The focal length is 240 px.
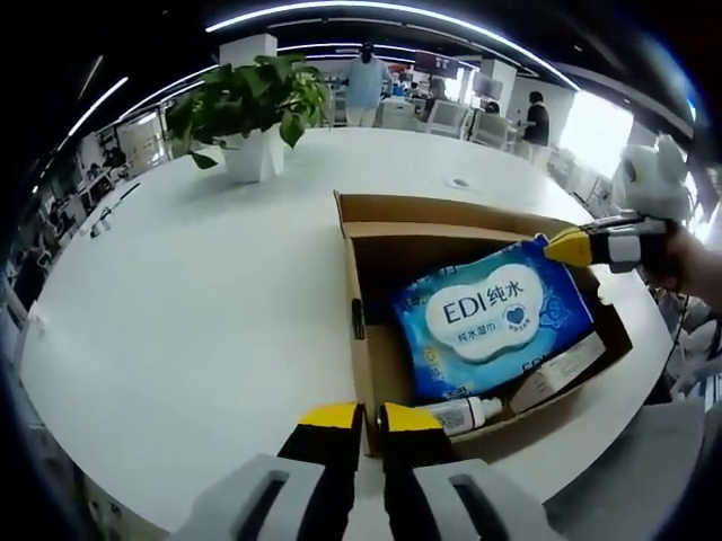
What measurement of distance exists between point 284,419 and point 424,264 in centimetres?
18.8

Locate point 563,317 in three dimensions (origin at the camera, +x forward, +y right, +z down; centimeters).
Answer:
(15.5, 16.4, 2.0)

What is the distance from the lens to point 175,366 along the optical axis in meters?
0.183

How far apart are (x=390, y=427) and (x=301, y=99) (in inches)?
21.06

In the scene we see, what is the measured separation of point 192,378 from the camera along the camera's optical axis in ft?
0.592

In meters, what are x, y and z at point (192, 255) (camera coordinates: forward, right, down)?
(0.289, -0.280, -0.061)

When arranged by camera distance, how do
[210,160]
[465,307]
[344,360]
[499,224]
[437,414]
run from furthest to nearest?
1. [210,160]
2. [499,224]
3. [344,360]
4. [465,307]
5. [437,414]

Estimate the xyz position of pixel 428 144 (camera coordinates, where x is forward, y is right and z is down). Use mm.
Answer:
(724, 203, -544)

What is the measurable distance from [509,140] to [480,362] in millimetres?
3443

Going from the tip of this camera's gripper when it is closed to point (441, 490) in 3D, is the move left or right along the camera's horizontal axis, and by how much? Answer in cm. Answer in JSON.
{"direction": "right", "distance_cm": 2.1}

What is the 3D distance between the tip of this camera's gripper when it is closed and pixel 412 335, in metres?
0.080

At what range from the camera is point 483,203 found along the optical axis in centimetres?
45.1

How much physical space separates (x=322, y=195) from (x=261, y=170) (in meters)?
0.172

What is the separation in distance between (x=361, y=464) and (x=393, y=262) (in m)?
0.176

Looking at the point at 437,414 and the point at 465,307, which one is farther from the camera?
the point at 465,307

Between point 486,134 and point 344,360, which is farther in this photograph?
point 486,134

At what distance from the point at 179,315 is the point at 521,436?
40.6 cm

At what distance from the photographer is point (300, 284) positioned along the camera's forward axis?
26.8 centimetres

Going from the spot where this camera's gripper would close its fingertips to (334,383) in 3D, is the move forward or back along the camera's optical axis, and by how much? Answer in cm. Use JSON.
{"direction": "forward", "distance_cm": 7.6}

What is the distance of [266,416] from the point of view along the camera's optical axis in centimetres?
17.3

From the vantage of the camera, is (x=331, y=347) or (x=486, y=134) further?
(x=486, y=134)

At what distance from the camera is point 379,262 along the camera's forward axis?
0.206m

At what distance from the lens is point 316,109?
384mm

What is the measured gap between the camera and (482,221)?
350 millimetres

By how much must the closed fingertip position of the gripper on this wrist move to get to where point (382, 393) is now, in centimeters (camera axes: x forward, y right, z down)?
(6.9, 1.2, 3.6)

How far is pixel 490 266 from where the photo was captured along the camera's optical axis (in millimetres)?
191

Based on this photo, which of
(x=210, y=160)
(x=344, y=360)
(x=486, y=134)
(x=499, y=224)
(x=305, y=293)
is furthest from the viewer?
(x=486, y=134)
